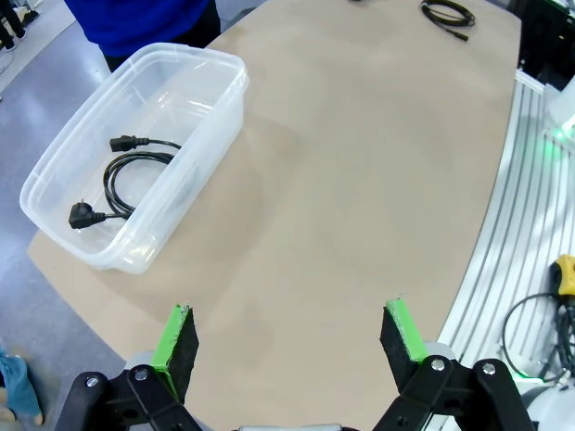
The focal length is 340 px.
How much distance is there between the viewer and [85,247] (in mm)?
400

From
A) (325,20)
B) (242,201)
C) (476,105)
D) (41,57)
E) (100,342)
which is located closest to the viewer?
(242,201)

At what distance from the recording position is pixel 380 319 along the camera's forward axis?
0.39 meters

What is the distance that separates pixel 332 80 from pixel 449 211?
0.30 meters

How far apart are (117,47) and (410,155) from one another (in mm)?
744

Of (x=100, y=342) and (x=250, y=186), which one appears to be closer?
(x=250, y=186)

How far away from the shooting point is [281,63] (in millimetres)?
583

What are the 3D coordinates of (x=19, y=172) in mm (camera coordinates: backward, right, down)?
(-1655, -1717, -284)

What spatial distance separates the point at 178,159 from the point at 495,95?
1.936 feet

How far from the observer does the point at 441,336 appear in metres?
0.50

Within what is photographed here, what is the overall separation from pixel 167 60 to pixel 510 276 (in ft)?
2.36

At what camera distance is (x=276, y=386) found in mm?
356

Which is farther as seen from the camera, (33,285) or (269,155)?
(33,285)

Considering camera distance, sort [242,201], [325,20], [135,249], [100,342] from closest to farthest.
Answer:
[135,249] → [242,201] → [325,20] → [100,342]

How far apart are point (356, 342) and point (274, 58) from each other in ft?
1.66

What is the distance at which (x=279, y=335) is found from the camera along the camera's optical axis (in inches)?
15.03

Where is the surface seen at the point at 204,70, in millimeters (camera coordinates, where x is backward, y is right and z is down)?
(-463, -124, -217)

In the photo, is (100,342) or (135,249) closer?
(135,249)

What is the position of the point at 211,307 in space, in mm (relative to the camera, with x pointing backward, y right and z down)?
(-399, -94, 113)

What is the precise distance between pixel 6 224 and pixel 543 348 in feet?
7.85

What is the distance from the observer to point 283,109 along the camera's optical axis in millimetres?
531

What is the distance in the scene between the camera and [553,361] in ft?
1.42

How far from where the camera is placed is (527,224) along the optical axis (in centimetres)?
58.4
